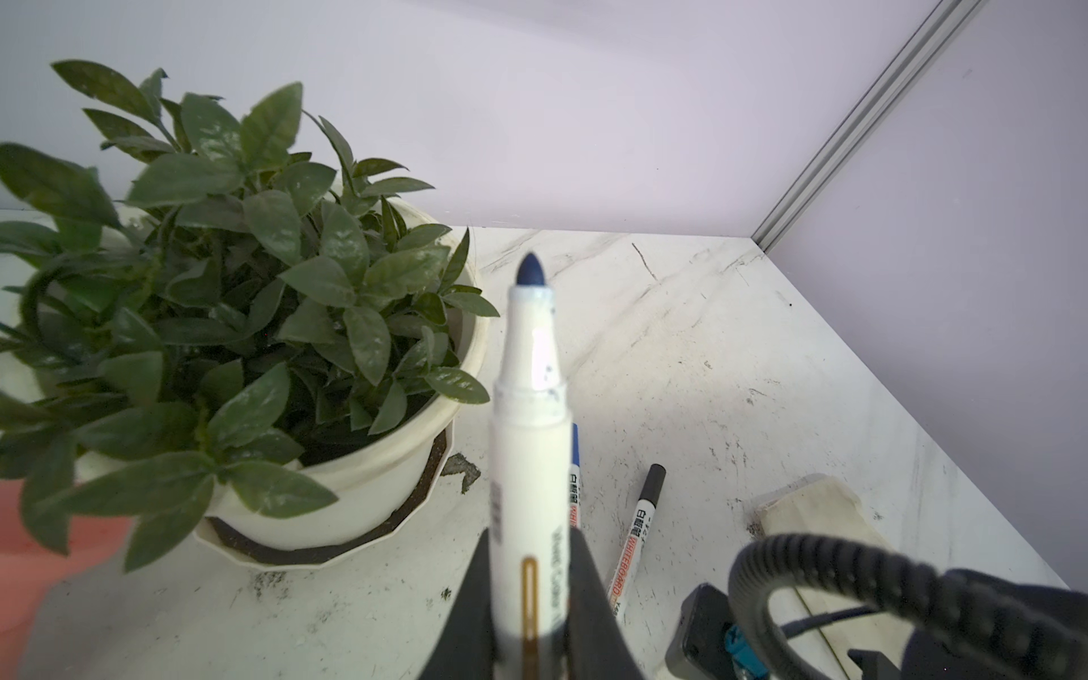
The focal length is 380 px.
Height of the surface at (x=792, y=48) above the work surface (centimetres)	23.7
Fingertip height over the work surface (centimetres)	17.8
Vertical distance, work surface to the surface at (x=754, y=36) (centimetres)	23.6
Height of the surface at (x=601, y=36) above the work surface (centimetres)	19.8
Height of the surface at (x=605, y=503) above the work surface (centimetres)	0.0
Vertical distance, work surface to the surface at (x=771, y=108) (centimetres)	17.7
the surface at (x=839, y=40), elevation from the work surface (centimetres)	25.8
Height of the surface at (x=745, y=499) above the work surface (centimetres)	0.0
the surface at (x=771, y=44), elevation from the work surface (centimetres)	23.4
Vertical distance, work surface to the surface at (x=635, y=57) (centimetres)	18.9
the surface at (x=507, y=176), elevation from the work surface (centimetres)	5.1
